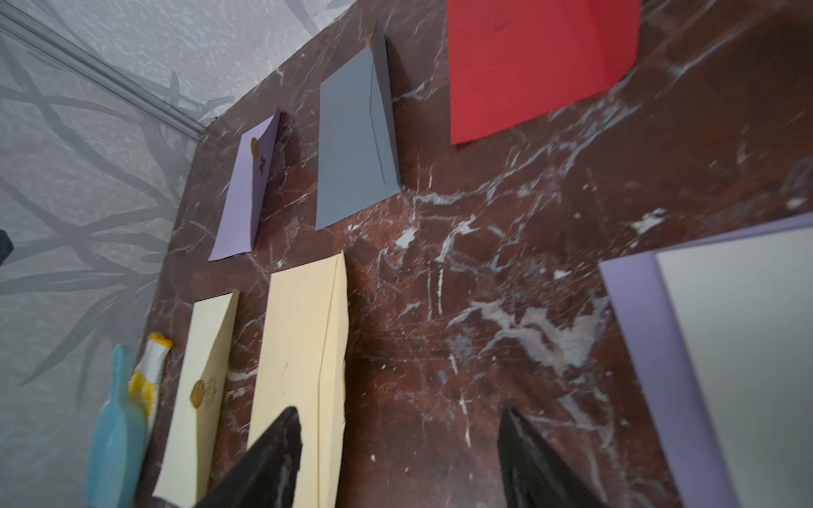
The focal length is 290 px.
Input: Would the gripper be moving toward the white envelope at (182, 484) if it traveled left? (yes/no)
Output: yes
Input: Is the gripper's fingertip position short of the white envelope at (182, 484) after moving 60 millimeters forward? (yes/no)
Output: yes
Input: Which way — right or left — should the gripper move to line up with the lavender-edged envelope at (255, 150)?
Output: left
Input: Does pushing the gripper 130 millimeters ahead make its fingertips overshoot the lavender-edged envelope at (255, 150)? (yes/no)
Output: no
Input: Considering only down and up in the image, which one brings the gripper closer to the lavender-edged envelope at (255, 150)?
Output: up
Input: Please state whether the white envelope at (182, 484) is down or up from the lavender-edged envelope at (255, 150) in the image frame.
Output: down
